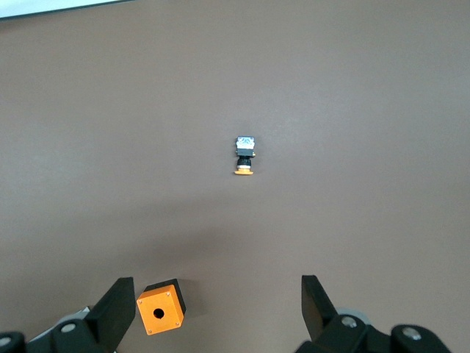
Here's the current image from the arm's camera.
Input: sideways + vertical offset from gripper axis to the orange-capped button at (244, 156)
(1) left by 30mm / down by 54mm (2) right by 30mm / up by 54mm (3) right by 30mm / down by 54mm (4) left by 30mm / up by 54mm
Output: (2)
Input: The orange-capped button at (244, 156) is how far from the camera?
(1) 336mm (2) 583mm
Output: (2)
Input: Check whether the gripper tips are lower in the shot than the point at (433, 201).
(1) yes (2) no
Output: (1)
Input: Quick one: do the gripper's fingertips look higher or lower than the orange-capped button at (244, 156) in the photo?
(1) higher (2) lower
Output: (2)
